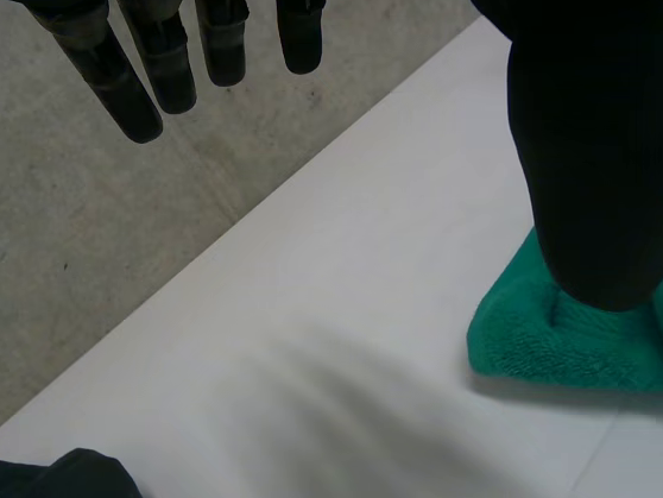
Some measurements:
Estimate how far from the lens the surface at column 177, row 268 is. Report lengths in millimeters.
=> around 629 millimeters
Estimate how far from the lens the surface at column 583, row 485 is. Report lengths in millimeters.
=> around 182 millimeters
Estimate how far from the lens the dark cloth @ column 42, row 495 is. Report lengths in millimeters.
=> around 265 millimeters
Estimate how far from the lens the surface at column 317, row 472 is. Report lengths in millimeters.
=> around 247 millimeters
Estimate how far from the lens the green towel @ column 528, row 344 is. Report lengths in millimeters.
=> around 201 millimeters
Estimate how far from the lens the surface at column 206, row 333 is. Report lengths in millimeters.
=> around 439 millimeters
